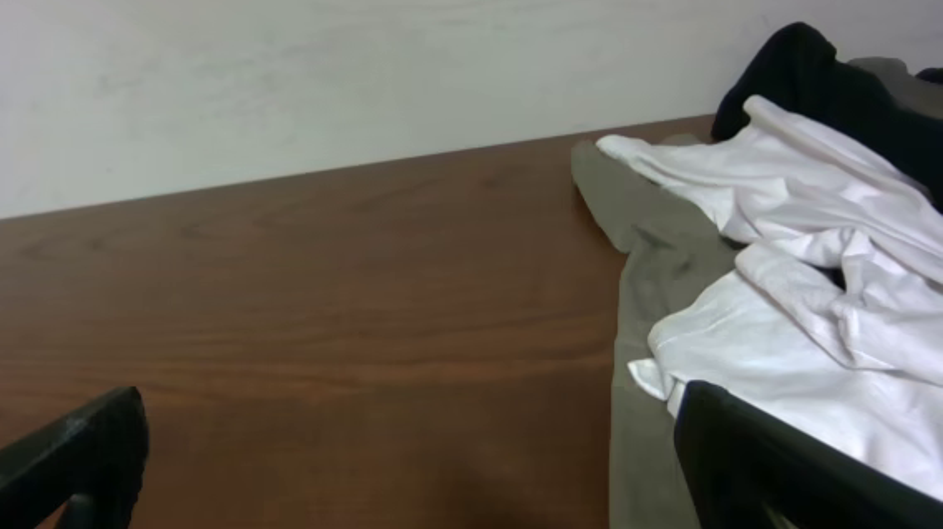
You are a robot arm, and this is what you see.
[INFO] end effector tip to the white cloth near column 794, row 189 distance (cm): 38
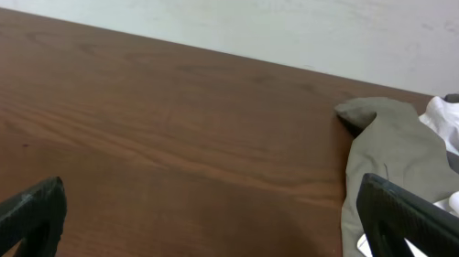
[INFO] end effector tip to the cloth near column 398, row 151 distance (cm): 29
